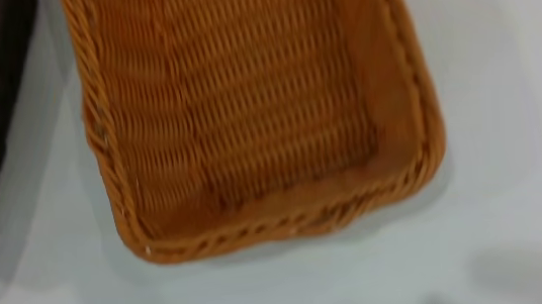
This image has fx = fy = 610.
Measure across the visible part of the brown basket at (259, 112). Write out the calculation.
Physical size ≈ 20.3 cm
Edges: (86, 128), (423, 65)
Apparent size = sqrt((423 - 86)^2 + (128 - 65)^2) = 343 px
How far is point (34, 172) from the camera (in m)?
0.49
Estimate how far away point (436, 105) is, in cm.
31.9
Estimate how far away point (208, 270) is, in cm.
44.4
